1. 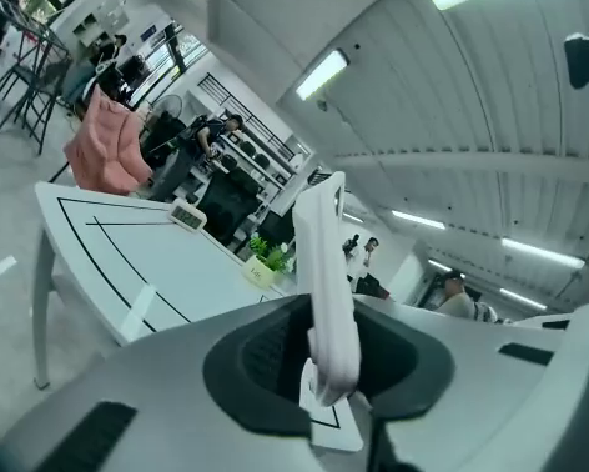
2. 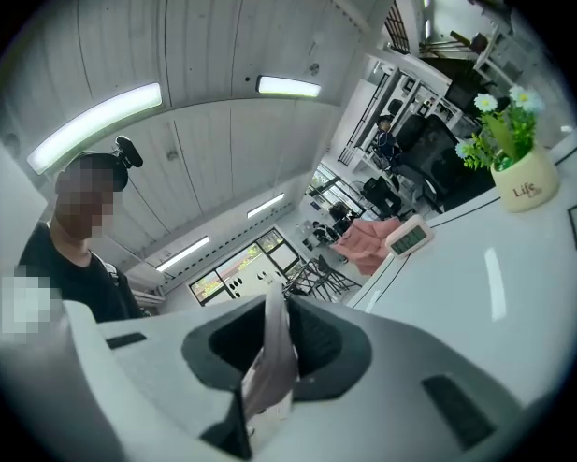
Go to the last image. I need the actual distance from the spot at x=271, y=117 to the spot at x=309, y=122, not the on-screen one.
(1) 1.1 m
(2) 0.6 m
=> (1)
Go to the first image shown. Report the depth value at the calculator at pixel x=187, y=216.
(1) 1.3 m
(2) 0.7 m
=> (2)
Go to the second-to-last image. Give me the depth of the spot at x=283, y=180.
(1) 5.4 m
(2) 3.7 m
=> (2)
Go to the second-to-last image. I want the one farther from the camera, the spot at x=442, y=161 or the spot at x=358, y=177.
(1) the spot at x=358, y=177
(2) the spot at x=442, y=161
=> (1)
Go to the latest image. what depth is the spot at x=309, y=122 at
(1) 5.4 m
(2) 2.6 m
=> (2)
